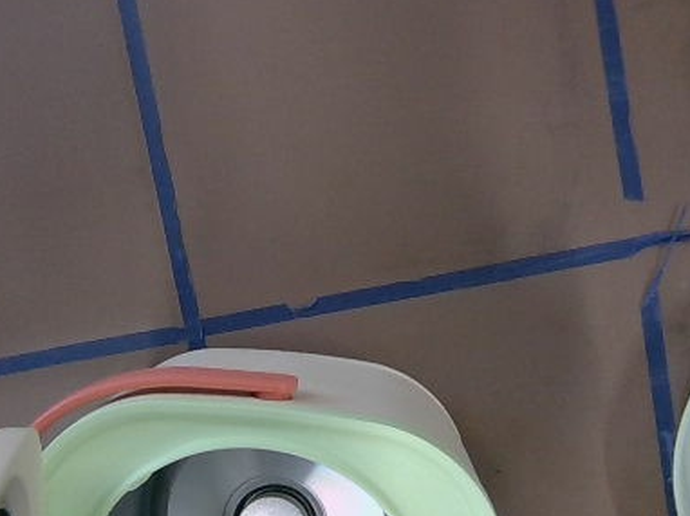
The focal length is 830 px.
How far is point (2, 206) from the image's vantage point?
463 mm

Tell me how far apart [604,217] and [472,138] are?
81mm

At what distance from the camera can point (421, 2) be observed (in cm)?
44.4

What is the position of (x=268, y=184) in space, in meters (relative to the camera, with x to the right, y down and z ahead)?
(-0.042, -0.040, 0.456)

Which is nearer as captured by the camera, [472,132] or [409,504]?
[409,504]

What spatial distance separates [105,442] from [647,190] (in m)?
0.304

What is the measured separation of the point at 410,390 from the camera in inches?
16.27

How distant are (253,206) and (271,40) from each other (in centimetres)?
8.8

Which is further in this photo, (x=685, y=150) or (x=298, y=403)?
(x=685, y=150)

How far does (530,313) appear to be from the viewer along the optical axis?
45.5 centimetres

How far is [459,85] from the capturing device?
0.447 m

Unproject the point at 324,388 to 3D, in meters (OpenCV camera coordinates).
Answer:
(-0.009, 0.057, 0.363)

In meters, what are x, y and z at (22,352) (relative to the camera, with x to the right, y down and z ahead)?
(-0.185, 0.054, 0.470)

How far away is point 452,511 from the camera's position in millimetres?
294

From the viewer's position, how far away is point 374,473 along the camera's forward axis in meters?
0.290

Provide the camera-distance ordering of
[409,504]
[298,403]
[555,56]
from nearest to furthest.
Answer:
[409,504] → [298,403] → [555,56]

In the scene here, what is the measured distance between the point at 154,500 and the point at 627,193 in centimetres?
29.2

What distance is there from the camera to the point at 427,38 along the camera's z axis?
0.445 metres

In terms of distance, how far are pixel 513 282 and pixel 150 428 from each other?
229mm

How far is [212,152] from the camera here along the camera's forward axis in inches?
17.93

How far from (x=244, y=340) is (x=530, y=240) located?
0.165m

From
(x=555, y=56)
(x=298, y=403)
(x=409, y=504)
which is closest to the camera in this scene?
(x=409, y=504)
